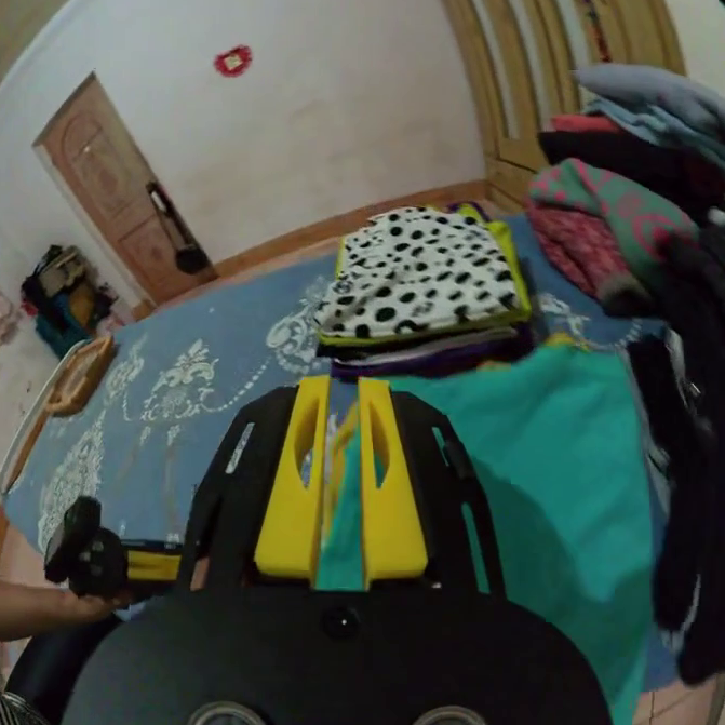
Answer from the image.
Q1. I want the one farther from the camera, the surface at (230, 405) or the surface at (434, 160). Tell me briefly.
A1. It would be the surface at (434, 160).

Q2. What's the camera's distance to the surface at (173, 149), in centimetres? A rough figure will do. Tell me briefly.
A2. Somewhere near 222 cm.

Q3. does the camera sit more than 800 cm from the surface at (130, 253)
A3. no

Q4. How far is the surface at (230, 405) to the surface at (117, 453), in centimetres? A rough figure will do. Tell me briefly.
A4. That's roughly 51 cm.

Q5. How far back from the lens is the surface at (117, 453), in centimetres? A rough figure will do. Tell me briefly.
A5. 80 cm.

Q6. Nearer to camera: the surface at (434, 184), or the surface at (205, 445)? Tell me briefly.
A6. It looks like the surface at (205, 445) is nearer.

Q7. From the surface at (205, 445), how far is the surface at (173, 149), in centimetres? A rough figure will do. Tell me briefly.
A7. My estimate is 312 cm.

